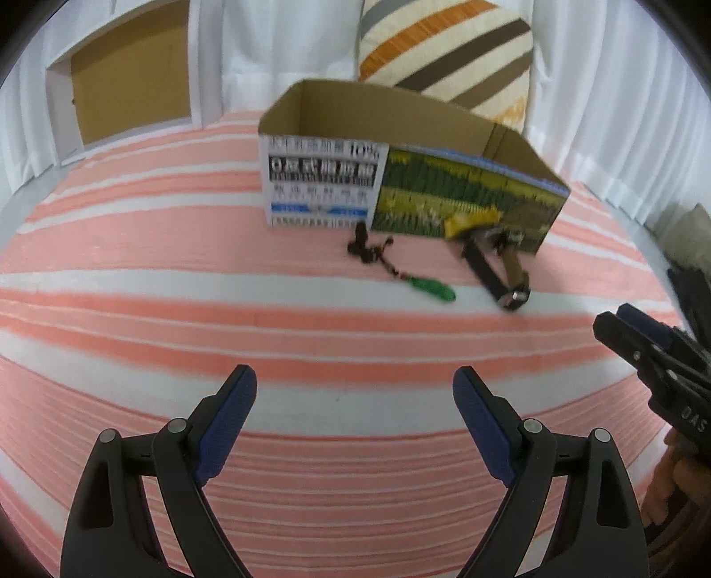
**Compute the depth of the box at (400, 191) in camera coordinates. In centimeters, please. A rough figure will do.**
19 cm

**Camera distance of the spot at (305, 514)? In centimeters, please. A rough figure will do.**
9 cm

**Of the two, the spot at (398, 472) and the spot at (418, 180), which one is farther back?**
The spot at (418, 180)

